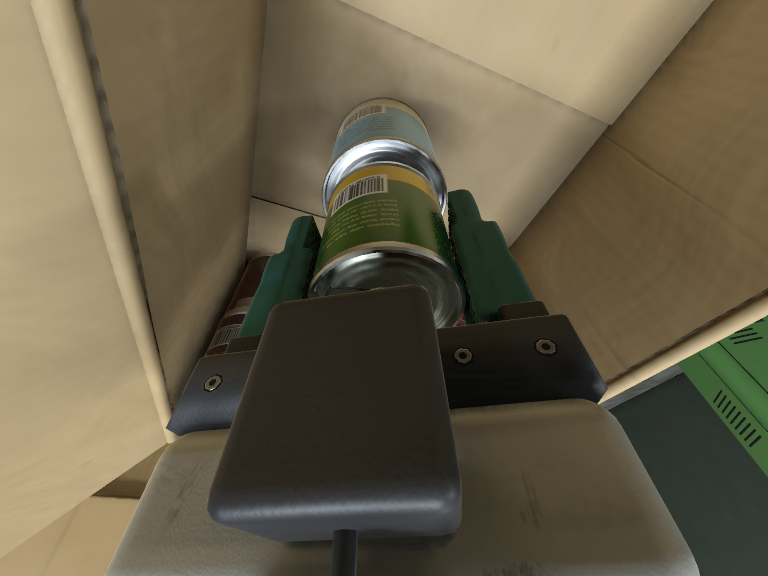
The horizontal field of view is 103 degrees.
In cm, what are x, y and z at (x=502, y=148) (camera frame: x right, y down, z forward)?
(9.4, -11.0, 24.1)

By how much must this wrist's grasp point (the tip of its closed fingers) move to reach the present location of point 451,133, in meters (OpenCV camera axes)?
(0.052, -0.087, 0.077)

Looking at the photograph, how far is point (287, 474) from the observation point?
37 mm

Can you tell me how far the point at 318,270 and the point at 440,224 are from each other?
55 millimetres

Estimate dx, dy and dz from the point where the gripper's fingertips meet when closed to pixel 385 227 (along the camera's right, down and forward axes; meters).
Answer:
(0.001, 0.009, -0.048)

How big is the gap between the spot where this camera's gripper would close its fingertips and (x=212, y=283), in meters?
0.141

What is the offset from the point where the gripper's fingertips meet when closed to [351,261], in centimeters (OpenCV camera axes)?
(-1.1, 2.2, -4.9)

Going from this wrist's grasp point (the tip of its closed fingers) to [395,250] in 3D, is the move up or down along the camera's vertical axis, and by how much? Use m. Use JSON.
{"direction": "down", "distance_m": 0.019}

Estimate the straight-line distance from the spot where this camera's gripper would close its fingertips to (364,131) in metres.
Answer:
0.058

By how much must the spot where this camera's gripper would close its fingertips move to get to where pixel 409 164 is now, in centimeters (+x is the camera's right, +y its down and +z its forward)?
(1.4, -3.7, 1.2)

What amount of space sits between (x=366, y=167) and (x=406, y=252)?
68 millimetres

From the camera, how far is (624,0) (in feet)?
0.589

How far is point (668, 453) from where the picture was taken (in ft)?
6.239

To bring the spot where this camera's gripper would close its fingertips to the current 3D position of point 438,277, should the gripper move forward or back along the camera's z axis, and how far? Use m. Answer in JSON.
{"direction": "back", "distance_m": 0.044}

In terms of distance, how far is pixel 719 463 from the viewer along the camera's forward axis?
168.0cm

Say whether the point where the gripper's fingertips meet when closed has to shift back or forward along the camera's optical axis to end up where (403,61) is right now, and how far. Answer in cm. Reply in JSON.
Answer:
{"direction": "forward", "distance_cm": 4.6}

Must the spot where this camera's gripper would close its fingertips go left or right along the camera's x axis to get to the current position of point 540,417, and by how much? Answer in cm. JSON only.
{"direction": "right", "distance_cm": 2.9}

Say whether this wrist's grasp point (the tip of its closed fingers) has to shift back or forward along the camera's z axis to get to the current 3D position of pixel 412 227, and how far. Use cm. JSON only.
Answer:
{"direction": "back", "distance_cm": 4.5}

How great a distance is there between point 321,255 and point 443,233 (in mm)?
50

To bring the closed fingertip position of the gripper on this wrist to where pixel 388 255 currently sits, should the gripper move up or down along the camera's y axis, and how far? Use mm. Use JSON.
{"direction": "down", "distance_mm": 20}
